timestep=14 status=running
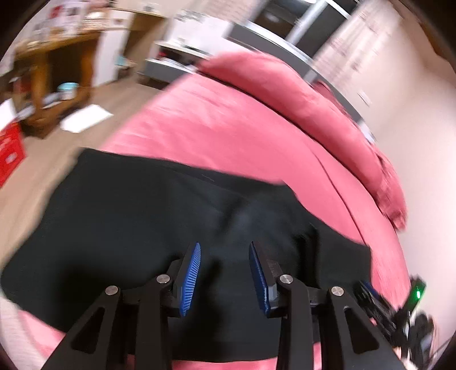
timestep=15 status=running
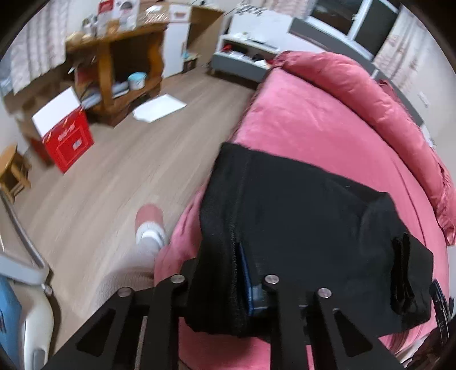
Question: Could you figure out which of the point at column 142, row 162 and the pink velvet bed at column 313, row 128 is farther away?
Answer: point at column 142, row 162

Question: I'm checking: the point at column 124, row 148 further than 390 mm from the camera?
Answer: Yes

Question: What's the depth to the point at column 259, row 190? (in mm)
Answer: 168

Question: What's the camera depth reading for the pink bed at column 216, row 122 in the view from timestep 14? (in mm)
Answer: 356

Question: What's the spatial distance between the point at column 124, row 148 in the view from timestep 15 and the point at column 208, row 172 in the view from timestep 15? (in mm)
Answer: 451

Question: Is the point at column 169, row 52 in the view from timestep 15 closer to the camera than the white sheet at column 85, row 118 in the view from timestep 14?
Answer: No

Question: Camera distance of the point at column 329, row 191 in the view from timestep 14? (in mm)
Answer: 411

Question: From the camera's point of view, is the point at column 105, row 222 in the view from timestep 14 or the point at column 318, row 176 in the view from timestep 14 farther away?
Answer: point at column 318, row 176 in the view from timestep 14

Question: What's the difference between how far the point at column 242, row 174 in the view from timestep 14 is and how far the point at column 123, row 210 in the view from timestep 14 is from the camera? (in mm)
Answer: 134

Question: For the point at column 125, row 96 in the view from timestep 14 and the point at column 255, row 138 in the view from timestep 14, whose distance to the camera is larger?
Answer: point at column 125, row 96 in the view from timestep 14

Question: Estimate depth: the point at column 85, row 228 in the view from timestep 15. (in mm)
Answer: 524

